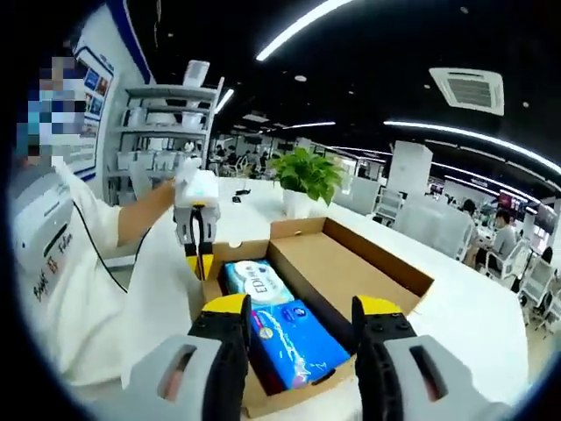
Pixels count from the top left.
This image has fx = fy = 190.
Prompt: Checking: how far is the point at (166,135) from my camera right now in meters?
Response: 1.947 meters.

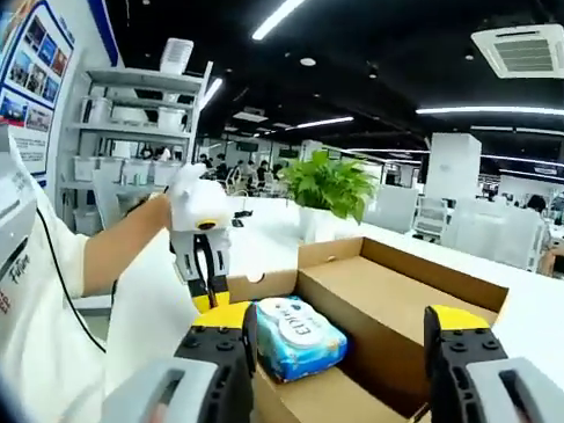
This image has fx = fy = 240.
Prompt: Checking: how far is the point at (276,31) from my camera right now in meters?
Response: 2.395 meters.

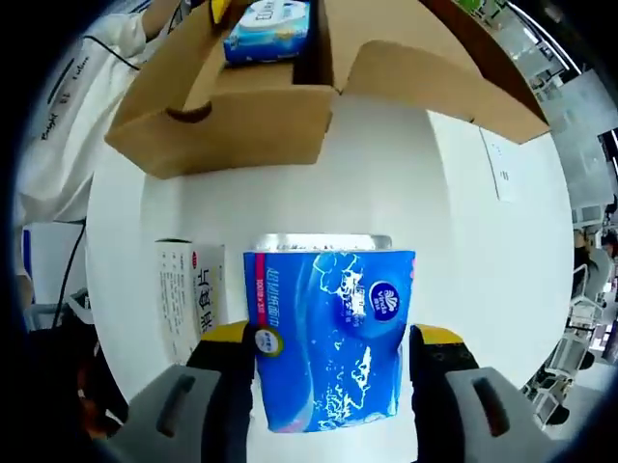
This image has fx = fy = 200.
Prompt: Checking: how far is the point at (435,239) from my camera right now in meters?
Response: 0.182 meters.

